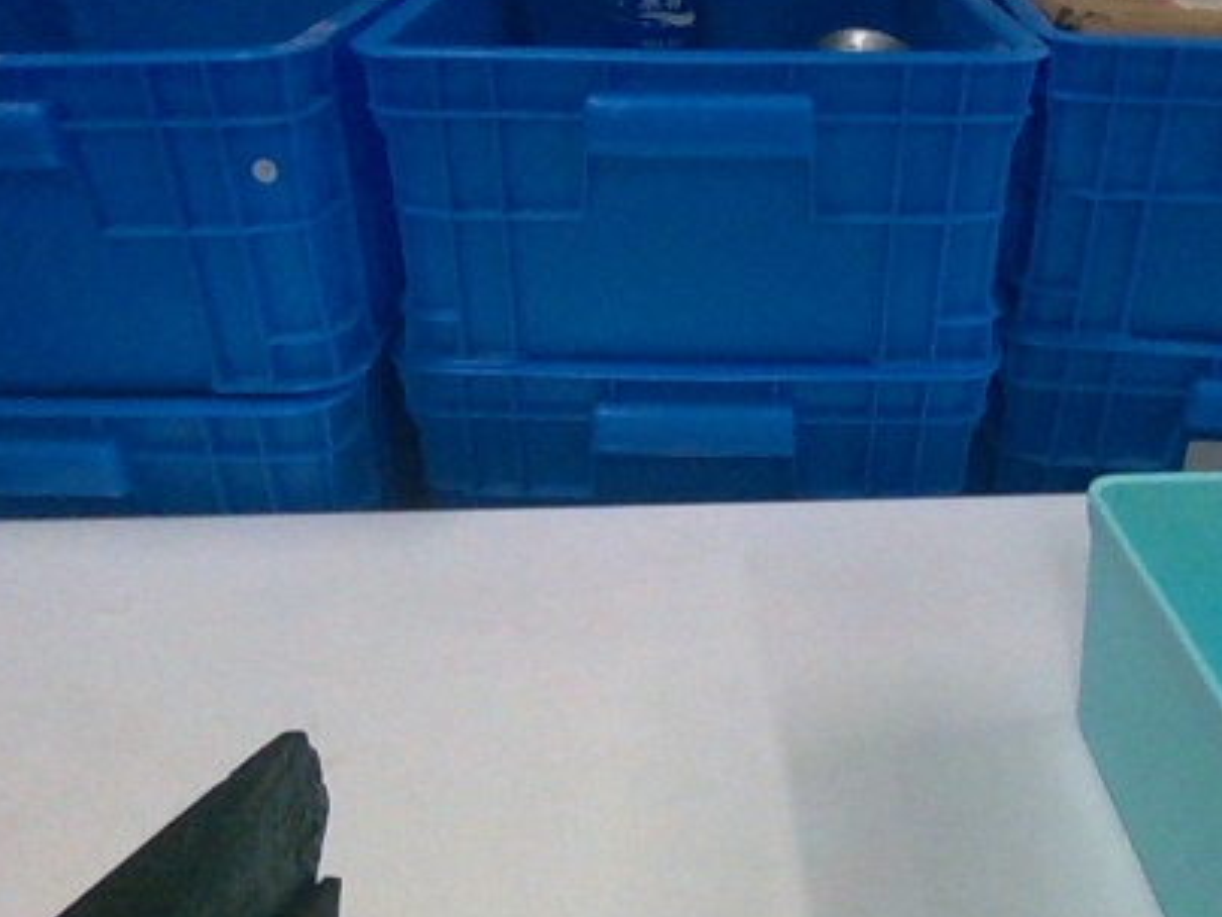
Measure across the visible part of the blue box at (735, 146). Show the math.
Actual span ≈ 28.9 cm
Edge pixels: (391, 146), (1011, 146)
Apparent span = 1011 − 391 = 620 px
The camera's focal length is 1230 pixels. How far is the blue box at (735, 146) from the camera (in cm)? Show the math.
Distance from the camera = focal length × actual span ÷ apparent span = 1230 × 28.9 ÷ 620 = 57.3 cm
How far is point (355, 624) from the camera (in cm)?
52.6
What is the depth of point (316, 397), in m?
0.586
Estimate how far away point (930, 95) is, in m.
0.557
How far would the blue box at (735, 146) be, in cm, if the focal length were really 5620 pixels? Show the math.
Distance from the camera = focal length × actual span ÷ apparent span = 5620 × 28.9 ÷ 620 = 262.0 cm
